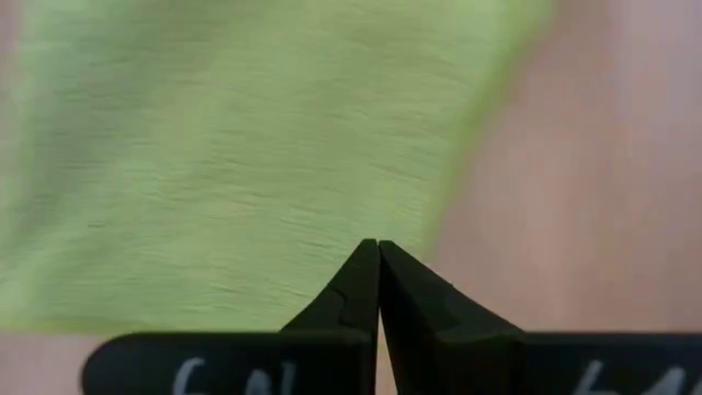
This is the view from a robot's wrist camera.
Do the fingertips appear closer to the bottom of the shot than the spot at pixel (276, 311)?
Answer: No
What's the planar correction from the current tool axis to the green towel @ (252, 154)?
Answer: Left 0.046 meters and up 0.024 meters
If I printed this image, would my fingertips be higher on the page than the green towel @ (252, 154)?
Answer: No
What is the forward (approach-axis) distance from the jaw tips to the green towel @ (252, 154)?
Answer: ~0.032 meters
